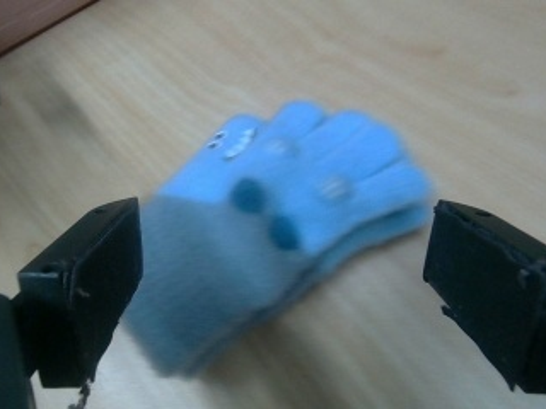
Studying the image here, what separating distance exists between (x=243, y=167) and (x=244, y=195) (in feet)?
0.047

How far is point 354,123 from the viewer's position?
16.1 centimetres

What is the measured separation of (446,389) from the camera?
0.129 meters

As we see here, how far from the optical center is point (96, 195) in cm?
17.4

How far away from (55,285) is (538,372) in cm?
8.6

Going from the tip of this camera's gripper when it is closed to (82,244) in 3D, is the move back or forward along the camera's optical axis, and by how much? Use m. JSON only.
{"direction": "back", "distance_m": 0.044}

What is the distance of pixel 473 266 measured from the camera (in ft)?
0.268

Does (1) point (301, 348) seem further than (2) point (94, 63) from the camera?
No

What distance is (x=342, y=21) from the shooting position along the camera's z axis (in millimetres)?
224

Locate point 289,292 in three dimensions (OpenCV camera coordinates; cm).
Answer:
(0.6, 3.2, 13.8)

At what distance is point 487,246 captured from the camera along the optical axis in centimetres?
7.7

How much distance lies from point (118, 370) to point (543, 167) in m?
0.195

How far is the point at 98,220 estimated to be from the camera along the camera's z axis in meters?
0.079

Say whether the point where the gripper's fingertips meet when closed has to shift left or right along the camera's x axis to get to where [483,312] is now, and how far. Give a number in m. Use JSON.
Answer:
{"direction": "right", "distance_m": 0.043}

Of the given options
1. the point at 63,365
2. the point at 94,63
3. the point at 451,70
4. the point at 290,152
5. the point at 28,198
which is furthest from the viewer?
the point at 94,63

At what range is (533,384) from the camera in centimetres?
7.0

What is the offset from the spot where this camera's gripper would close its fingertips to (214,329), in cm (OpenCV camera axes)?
(-2.0, 3.5, 0.8)

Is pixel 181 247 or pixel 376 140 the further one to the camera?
pixel 376 140

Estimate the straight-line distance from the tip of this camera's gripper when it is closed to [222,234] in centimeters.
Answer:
2.7

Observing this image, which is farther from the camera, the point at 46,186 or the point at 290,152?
the point at 46,186

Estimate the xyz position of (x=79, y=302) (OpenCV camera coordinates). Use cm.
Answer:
(-3.4, 1.7, 6.3)

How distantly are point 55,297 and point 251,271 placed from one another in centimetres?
7.4

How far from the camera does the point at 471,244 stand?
8.2 cm

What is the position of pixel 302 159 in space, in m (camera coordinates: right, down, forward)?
(0.012, -0.018, 0.149)

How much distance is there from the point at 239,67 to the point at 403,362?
0.550ft

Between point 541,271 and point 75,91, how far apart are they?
231 millimetres

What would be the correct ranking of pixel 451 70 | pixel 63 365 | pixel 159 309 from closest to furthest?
pixel 63 365
pixel 159 309
pixel 451 70
